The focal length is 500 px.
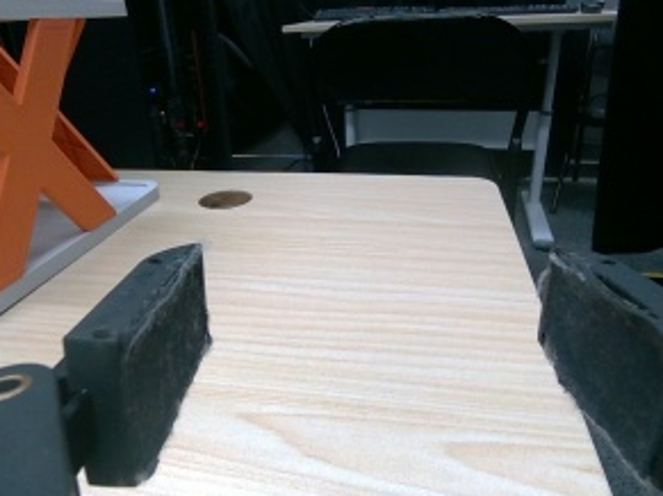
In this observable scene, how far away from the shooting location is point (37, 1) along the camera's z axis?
30.7 centimetres

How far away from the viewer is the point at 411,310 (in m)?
0.285

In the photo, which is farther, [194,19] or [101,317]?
[194,19]

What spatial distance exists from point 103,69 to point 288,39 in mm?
815

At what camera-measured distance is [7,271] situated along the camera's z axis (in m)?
0.297

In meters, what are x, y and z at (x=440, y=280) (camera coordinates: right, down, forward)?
(0.069, 0.021, 0.314)

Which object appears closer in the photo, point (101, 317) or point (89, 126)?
point (101, 317)

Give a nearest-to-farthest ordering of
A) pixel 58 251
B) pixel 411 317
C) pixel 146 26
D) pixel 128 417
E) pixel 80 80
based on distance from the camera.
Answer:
pixel 128 417 → pixel 411 317 → pixel 58 251 → pixel 80 80 → pixel 146 26

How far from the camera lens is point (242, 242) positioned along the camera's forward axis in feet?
1.227

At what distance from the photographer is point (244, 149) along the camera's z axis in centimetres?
249.8

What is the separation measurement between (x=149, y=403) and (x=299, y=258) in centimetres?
27.5

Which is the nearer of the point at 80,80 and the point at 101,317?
the point at 101,317

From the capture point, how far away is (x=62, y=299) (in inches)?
12.08

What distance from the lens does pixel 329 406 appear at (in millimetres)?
219

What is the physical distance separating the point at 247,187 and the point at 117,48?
1.532 m

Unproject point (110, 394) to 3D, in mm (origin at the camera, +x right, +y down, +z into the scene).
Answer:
(-30, 20, 67)

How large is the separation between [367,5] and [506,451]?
7.102 feet

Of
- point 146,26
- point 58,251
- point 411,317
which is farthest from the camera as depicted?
point 146,26

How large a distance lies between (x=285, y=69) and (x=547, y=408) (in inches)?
88.12

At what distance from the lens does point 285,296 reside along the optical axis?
0.303 metres

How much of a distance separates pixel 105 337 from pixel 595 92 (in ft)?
7.423

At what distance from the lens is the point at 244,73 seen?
226.1 cm

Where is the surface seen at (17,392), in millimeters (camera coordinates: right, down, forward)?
(-39, 18, 61)
